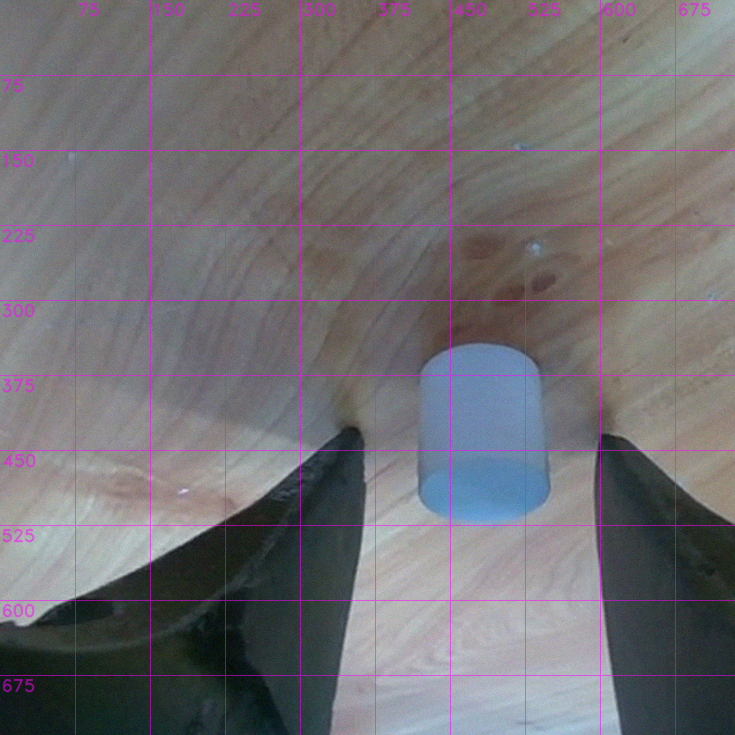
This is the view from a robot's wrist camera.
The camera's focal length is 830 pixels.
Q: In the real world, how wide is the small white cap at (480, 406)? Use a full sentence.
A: To fit around the small white cap at (480, 406), the fingers should spread 0.019 meters.
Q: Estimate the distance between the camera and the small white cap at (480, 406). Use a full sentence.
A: The depth of the small white cap at (480, 406) is 0.121 meters.
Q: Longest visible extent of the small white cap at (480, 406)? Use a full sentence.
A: The longest side of the small white cap at (480, 406) is approximately 0.027 meters.
